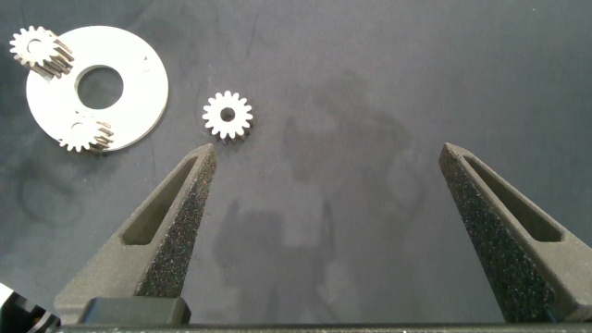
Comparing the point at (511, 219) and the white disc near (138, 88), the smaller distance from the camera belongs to the point at (511, 219).
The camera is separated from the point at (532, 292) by 2.9 inches.
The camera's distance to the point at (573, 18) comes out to 16.0 inches.
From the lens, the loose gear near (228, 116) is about 12.9 inches away.
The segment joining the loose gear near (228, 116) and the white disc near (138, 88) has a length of 4.0 inches.
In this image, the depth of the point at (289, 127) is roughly 13.6 inches.
